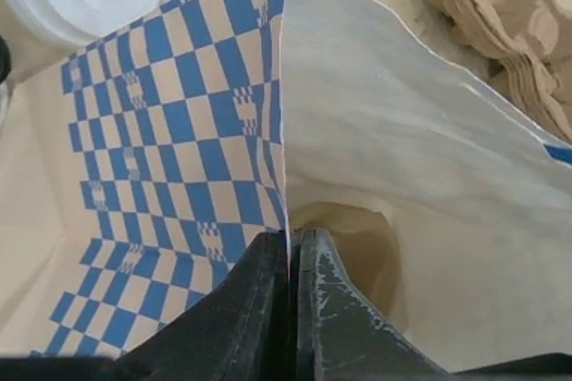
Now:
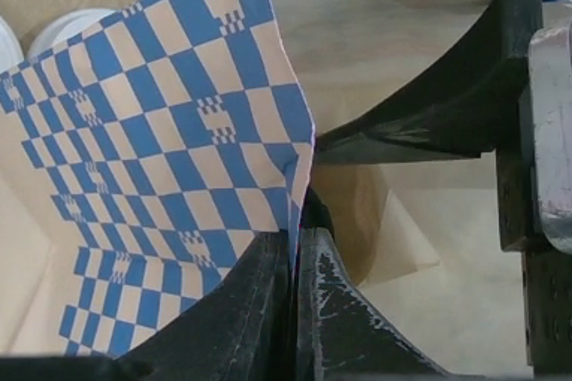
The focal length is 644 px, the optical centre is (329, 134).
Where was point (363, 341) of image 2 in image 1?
on the gripper
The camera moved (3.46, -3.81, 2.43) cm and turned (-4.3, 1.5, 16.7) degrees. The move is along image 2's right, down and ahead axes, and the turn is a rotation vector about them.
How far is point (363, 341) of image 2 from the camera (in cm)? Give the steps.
Match in image 1: it moves with the camera, so can't triangulate
Estimated depth ≈ 8.3 cm
